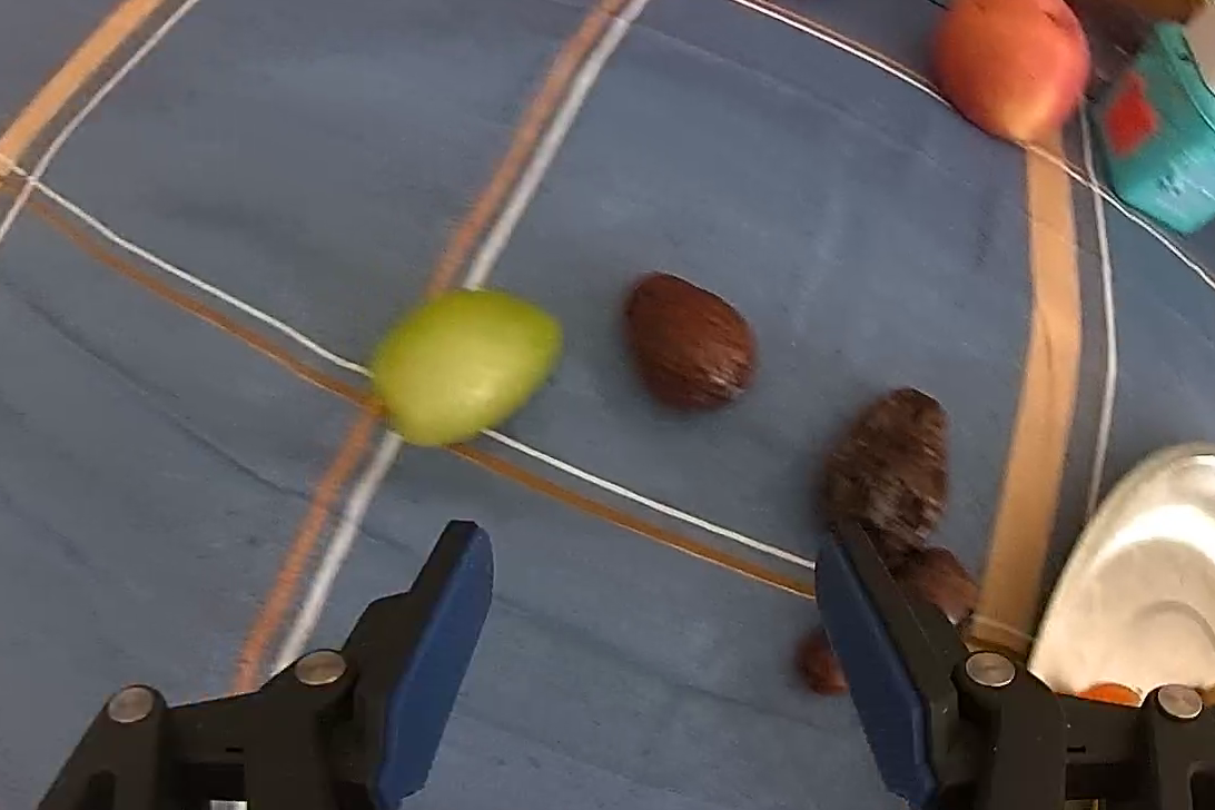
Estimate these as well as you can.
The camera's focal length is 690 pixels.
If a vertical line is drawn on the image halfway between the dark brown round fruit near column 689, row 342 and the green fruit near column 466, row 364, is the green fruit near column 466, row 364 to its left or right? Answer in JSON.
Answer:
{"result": "left"}
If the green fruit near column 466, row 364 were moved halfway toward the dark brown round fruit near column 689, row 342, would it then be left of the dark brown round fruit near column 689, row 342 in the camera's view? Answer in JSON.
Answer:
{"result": "yes"}
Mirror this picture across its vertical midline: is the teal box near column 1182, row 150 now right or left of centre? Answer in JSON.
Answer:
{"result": "left"}
